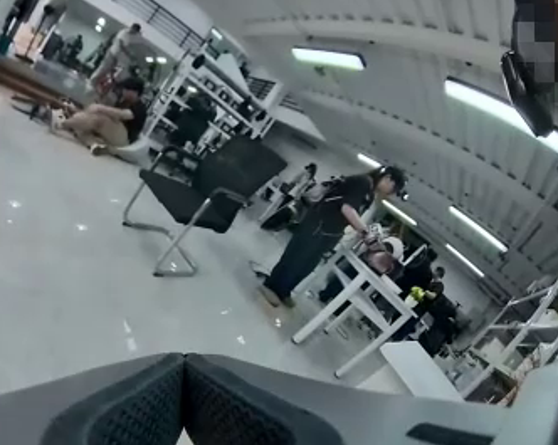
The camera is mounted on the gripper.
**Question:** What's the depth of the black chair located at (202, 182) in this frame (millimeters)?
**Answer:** around 1705 millimeters

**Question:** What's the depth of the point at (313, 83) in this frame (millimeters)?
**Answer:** around 4966 millimeters

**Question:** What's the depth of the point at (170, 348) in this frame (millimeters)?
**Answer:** around 1003 millimeters

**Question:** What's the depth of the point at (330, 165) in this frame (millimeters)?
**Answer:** around 6301 millimeters

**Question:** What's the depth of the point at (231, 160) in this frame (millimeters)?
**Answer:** around 1709 millimeters

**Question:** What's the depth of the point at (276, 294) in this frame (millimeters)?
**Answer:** around 2525 millimeters

